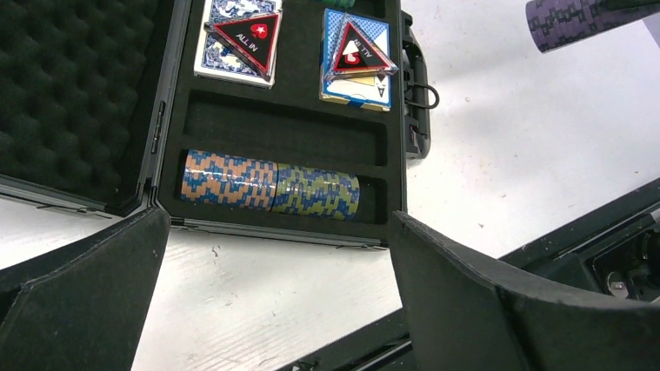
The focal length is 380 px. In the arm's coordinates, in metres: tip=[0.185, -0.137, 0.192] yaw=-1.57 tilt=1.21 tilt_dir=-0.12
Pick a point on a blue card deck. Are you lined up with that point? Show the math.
Blue card deck: at (233, 3)
Where the gripper would land if lowered straight down: (223, 257)
Gap right in the image ≈ -0.010 m (measured in the arm's xy plane; from this camera angle, the point appears right of the landing spot)
Gap up in the image ≈ 0.211 m
Image right, in the arm's axes = (cos(yaw), sin(yaw)) = (cos(-1.57), sin(-1.57)) = (0.001, -1.000)
Image up, in the arm's axes = (-sin(yaw), cos(yaw)) = (1.000, 0.001)
Move = gap right · image right + gap up · image up = -0.010 · (0.001, -1.000) + 0.211 · (1.000, 0.001) = (0.211, 0.010) m
New position = tip + move = (0.185, -0.137) + (0.211, 0.010) = (0.396, -0.127) m
Length of the move = √(0.211² + 0.010²) = 0.211 m
Lined up (within 0.02 m)? 0.211 ≥ 0.02, so no
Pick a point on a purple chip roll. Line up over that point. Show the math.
Purple chip roll: at (569, 16)
Where the gripper would land if lowered straight down: (223, 257)
Gap right in the image ≈ 0.196 m
Gap up in the image ≈ 0.145 m
Image right, in the arm's axes = (cos(yaw), sin(yaw)) = (cos(-1.57), sin(-1.57)) = (0.001, -1.000)
Image up, in the arm's axes = (-sin(yaw), cos(yaw)) = (1.000, 0.001)
Move = gap right · image right + gap up · image up = 0.196 · (0.001, -1.000) + 0.145 · (1.000, 0.001) = (0.145, -0.196) m
New position = tip + move = (0.185, -0.137) + (0.145, -0.196) = (0.330, -0.333) m
Length of the move = √(0.145² + (-0.196)²) = 0.244 m
Lined up already (within 0.02 m)? 0.244 ≥ 0.02, so no
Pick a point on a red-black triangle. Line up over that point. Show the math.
Red-black triangle: at (249, 35)
Where the gripper would land if lowered straight down: (223, 257)
Gap right in the image ≈ 0.004 m
Gap up in the image ≈ 0.175 m
Image right, in the arm's axes = (cos(yaw), sin(yaw)) = (cos(-1.57), sin(-1.57)) = (0.001, -1.000)
Image up, in the arm's axes = (-sin(yaw), cos(yaw)) = (1.000, 0.001)
Move = gap right · image right + gap up · image up = 0.004 · (0.001, -1.000) + 0.175 · (1.000, 0.001) = (0.175, -0.004) m
New position = tip + move = (0.185, -0.137) + (0.175, -0.004) = (0.360, -0.141) m
Length of the move = √(0.175² + (-0.004)²) = 0.175 m
Lined up already (within 0.02 m)? 0.175 ≥ 0.02, so no
